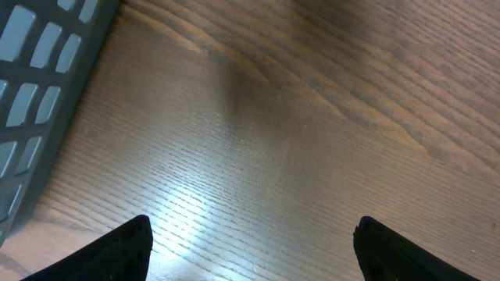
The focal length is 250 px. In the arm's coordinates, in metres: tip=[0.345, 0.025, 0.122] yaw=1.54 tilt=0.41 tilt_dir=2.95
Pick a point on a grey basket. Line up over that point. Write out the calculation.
Grey basket: at (52, 30)
Where the gripper would land: (240, 170)
Error right in the image ~ -0.107 m
Error up in the image ~ 0.091 m
Image right, in the arm's axes = (cos(yaw), sin(yaw)) = (cos(1.54), sin(1.54)) = (0.031, 1.000)
Image up, in the arm's axes = (-sin(yaw), cos(yaw)) = (-1.000, 0.031)
Move = error right * image right + error up * image up = -0.107 * (0.031, 1.000) + 0.091 * (-1.000, 0.031) = (-0.094, -0.104) m
Goal = tip + move = (0.345, 0.025) + (-0.094, -0.104) = (0.251, -0.079) m
Distance to move = sqrt((-0.094)**2 + (-0.104)**2) = 0.140 m
Lined up to begin with (within 0.02 m)? 0.140 >= 0.02, so no
